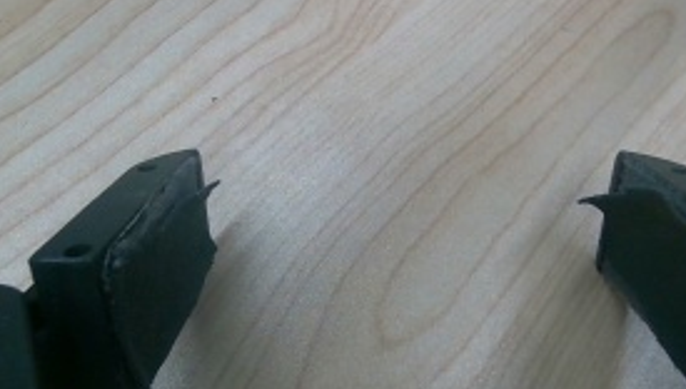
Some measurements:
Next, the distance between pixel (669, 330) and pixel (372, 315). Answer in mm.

47 mm.

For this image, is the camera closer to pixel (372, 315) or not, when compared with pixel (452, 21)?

Yes.

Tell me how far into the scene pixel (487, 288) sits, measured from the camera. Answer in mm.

99 mm.

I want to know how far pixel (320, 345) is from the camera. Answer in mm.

96 mm.

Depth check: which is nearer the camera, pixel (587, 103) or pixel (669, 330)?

Pixel (669, 330).

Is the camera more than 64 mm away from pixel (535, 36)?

Yes.

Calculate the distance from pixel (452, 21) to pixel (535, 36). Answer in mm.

19 mm.

